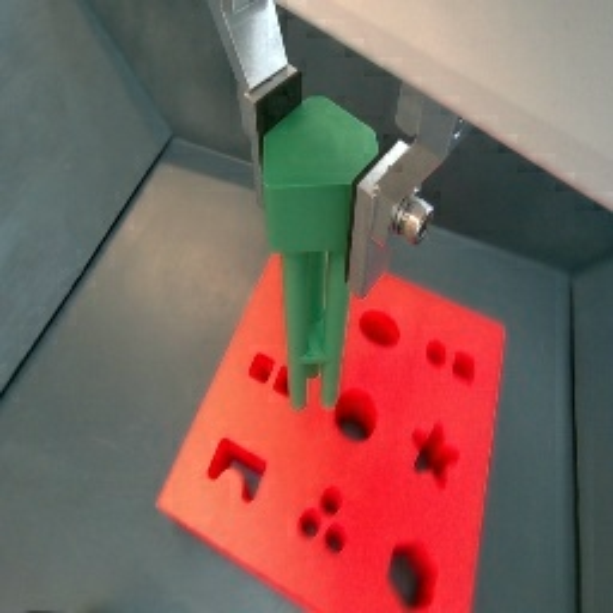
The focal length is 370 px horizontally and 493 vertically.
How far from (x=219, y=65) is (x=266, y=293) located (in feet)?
0.78

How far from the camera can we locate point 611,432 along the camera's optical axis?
0.32m

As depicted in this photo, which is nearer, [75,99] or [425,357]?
[425,357]

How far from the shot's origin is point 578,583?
0.31 meters

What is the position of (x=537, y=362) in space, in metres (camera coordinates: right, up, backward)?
(0.249, -0.044, -0.387)

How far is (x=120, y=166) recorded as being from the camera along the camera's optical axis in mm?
484

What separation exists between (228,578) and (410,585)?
14.9 cm

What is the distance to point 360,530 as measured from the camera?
0.28 metres

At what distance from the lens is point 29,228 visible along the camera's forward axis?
15.78 inches

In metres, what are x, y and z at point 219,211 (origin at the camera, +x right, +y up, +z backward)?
(-0.103, 0.090, -0.476)

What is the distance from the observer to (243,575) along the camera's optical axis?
0.31 meters

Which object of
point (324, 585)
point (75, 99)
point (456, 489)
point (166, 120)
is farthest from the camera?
point (166, 120)

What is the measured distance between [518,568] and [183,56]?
21.24 inches

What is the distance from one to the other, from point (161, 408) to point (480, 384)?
11.74 inches

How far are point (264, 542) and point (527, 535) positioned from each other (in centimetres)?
22.9

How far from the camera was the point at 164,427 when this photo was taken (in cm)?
36.1

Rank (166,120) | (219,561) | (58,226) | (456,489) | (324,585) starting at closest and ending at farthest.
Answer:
(324,585) < (456,489) < (219,561) < (58,226) < (166,120)

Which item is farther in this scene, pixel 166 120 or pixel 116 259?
pixel 166 120

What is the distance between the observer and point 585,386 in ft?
1.18

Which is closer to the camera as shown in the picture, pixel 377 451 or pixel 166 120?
pixel 377 451

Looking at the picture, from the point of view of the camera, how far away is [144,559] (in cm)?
31.3

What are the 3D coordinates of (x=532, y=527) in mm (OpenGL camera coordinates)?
(203, -145, -322)

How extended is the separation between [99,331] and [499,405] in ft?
1.38
